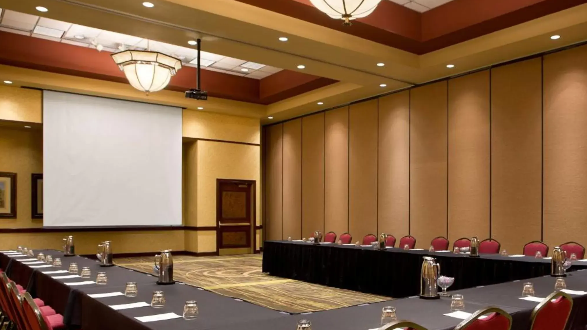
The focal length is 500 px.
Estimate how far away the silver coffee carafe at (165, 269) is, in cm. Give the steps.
Edge pixels: (163, 250), (165, 284)
Physical size ≈ 27.7 cm
Size in the image = √((165 − 163)² + (284 − 250)²) = 34 px
Distance = focal length × physical size ÷ size in the image = 500 × 27.7 ÷ 34 = 407.4 cm
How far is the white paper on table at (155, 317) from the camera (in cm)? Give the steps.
Edge pixels: (138, 320), (179, 314)
Physical size ≈ 23.3 cm
Size in the image = √((179 − 138)² + (320 − 314)²) = 41 px
Distance = focal length × physical size ÷ size in the image = 500 × 23.3 ÷ 41 = 284.1 cm
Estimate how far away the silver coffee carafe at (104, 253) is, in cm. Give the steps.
Edge pixels: (103, 241), (105, 266)
Physical size ≈ 27.4 cm
Size in the image = √((105 − 103)² + (266 − 241)²) = 25 px
Distance = focal length × physical size ÷ size in the image = 500 × 27.4 ÷ 25 = 548.0 cm
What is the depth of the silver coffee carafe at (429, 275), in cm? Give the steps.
Edge pixels: (431, 256), (429, 298)
Physical size ≈ 29.1 cm
Size in the image = √((431 − 429)² + (298 − 256)²) = 42 px
Distance = focal length × physical size ÷ size in the image = 500 × 29.1 ÷ 42 = 346.4 cm
